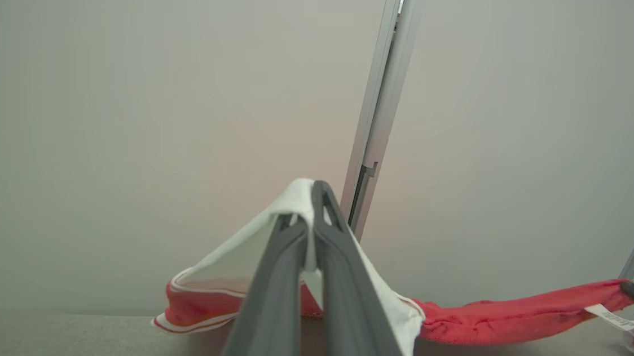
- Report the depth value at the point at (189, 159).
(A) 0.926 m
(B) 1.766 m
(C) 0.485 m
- (C) 0.485 m
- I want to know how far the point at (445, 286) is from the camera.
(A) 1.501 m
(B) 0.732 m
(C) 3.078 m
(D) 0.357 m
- (B) 0.732 m
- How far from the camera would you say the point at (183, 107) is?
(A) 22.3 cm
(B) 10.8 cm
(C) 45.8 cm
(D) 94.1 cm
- (C) 45.8 cm
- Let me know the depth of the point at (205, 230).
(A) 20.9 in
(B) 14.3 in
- (A) 20.9 in
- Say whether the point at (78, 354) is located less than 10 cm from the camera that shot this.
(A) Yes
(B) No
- (B) No
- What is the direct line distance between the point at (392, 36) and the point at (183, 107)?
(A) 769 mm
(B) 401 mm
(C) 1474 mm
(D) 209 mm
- (B) 401 mm
